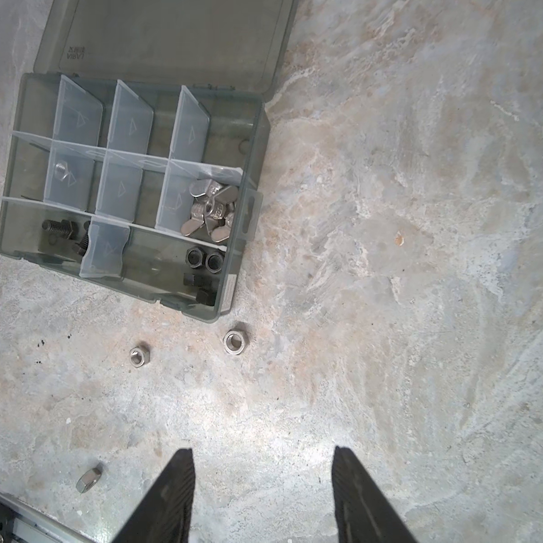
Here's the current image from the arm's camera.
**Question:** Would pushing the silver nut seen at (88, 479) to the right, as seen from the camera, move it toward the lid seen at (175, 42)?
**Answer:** Yes

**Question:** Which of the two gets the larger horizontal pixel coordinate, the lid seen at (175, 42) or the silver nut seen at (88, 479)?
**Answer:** The lid

